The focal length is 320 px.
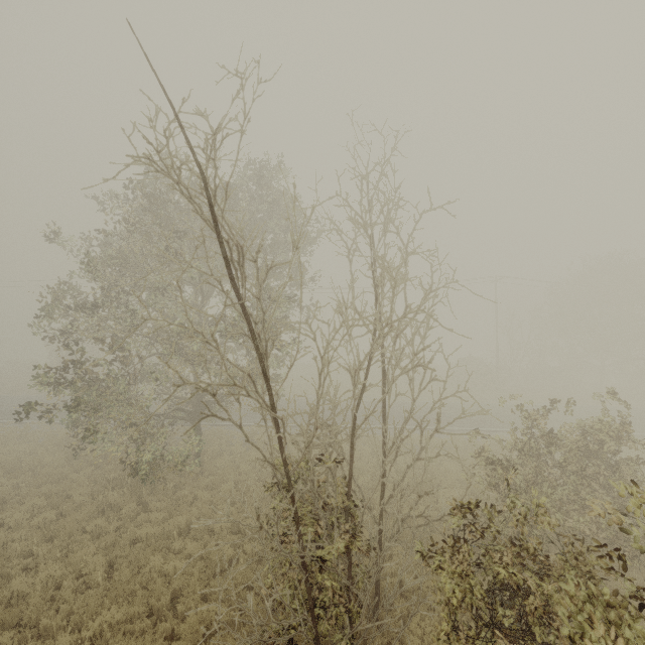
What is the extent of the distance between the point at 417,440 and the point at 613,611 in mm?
15953

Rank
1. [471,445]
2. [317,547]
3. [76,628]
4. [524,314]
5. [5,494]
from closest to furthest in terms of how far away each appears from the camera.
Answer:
1. [317,547]
2. [76,628]
3. [5,494]
4. [471,445]
5. [524,314]

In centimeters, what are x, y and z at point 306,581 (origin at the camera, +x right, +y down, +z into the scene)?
(-26, 435, 543)

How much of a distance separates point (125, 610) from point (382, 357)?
27.8ft

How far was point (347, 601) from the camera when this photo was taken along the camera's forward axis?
5.93m

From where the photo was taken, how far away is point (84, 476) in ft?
47.6

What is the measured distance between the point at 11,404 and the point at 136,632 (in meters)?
26.8

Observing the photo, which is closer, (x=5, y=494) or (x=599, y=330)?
(x=5, y=494)

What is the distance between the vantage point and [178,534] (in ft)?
35.3

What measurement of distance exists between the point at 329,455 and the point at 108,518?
10194 millimetres

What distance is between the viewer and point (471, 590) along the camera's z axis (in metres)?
4.38

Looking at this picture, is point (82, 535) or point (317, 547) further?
point (82, 535)

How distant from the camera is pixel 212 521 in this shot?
413cm

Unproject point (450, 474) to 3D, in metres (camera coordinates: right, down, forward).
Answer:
(5.62, 6.64, 14.11)

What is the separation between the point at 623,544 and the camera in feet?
28.7

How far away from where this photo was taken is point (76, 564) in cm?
887

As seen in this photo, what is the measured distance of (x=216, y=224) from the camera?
3.42 m

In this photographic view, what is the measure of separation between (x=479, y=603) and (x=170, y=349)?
10597mm

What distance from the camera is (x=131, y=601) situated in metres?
7.72

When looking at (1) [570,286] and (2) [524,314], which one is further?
(2) [524,314]

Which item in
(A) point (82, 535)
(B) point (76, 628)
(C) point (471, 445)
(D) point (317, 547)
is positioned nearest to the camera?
(D) point (317, 547)
